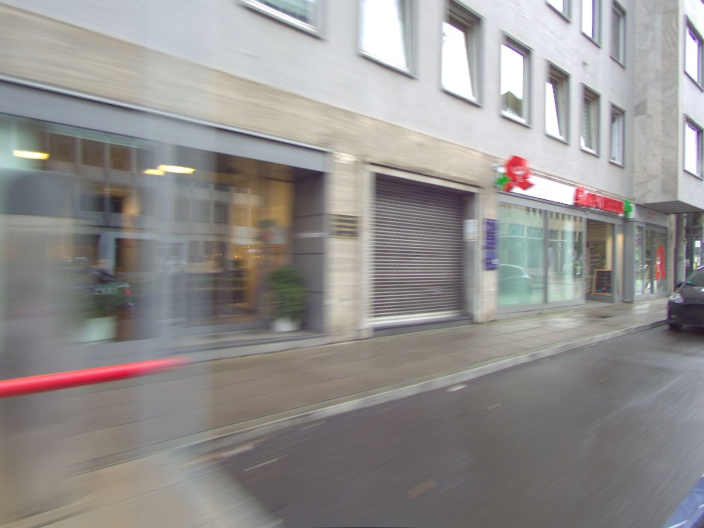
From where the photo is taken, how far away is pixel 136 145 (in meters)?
5.15

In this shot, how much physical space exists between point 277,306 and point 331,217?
1600mm

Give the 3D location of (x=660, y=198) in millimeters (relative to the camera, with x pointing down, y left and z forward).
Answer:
(-2156, -10549, 14585)

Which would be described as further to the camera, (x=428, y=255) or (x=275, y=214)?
(x=428, y=255)

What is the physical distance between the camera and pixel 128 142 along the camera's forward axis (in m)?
5.04

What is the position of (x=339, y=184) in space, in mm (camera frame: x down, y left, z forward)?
(-1212, 193, 6897)

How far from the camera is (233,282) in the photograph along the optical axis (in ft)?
29.6

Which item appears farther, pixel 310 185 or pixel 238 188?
pixel 238 188

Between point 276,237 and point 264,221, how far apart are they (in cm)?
34

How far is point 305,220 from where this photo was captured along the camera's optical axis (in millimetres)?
7277

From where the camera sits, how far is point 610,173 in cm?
1365

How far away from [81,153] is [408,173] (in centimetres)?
593

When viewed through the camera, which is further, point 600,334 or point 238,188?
point 238,188

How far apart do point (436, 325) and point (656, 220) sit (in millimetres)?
13016

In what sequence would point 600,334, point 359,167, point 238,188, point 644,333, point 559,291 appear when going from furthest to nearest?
point 559,291 → point 238,188 → point 644,333 → point 600,334 → point 359,167

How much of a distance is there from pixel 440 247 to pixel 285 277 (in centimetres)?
444

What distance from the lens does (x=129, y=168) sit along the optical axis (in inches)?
363

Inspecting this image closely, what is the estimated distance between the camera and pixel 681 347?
729 cm

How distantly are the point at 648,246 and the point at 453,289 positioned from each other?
14036 mm

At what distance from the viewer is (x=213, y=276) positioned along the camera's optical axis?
890 cm

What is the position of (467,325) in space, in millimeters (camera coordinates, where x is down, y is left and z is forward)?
(1204, -2346, 8816)

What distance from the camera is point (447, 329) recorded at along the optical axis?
823cm

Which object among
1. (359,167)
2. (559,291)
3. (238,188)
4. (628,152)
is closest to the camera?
(359,167)
